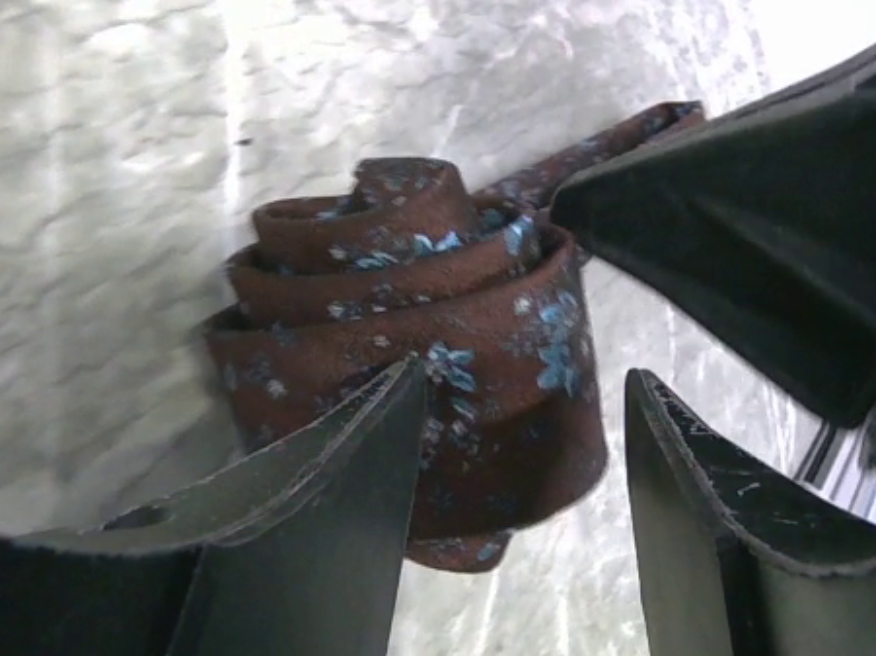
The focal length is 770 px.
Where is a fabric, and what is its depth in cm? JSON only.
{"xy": [392, 269], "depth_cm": 14.3}
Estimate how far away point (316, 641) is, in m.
0.086
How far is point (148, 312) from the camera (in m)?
0.170
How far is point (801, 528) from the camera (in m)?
0.074
